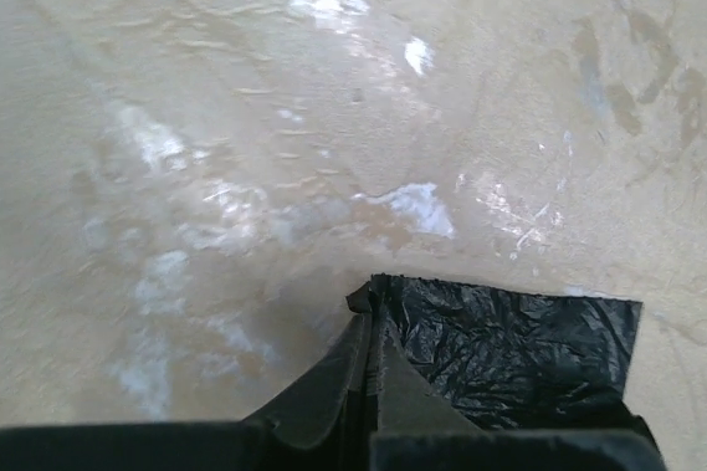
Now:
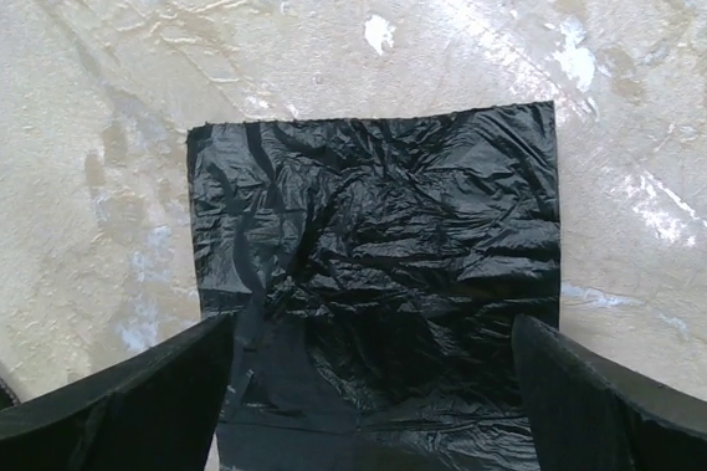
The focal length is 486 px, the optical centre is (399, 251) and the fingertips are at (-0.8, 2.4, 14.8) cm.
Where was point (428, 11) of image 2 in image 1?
[465, 37]
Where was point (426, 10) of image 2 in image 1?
[464, 36]
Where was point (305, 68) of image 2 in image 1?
[343, 85]
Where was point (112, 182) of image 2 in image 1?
[106, 201]
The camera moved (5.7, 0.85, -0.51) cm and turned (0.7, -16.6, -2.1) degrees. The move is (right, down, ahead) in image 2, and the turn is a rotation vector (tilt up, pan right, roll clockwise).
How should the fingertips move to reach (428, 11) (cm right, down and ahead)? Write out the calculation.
Same point in image 1: (465, 37)
Lens distortion: small
With the camera's turn undone = (465, 37) rotated by (-0.7, 16.6, 2.1) degrees = (627, 31)
Disparity in x = 627 - 428 = 199 px
Pixels from centre = 627 - 399 = 228 px
Depth = (focal length * move right - pixels from centre * move ahead) / disparity = (486 * 5.7 - 228 * (-0.51)) / 199 = (2770.2 - (-116.28)) / 199 = 2886.48 / 199 = 14.5 cm
Right of the camera = (x - centre x) * depth / focal length = (428 - 399) * 14.5 / 486 = 0.9 cm
Down from the camera = (y - centre y) * depth / focal length = (11 - 251) * 14.5 / 486 = -7.2 cm
Offset = (right, down, depth) - fingertips = (0.9, -7.2, 14.5) - (-0.8, 2.4, 14.8) = (1.7, -9.6, -0.3) cm
Would closing now pinch that exact spot? no
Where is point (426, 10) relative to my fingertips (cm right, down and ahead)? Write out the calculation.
Same point in image 1: (464, 36)
Lens distortion: small
With the camera's turn undone = (464, 36) rotated by (-0.7, 16.6, 2.1) degrees = (626, 30)
Disparity in x = 626 - 426 = 200 px
Pixels from centre = 626 - 399 = 227 px
Depth = (focal length * move right - pixels from centre * move ahead) / disparity = (486 * 5.7 - 227 * (-0.51)) / 200 = (2770.2 - (-115.77)) / 200 = 2885.97 / 200 = 14.4 cm
Right of the camera = (x - centre x) * depth / focal length = (426 - 399) * 14.4 / 486 = 0.8 cm
Down from the camera = (y - centre y) * depth / focal length = (10 - 251) * 14.4 / 486 = -7.1 cm
Offset = (right, down, depth) - fingertips = (0.8, -7.1, 14.4) - (-0.8, 2.4, 14.8) = (1.6, -9.5, -0.4) cm
Would closing now pinch that exact spot? no
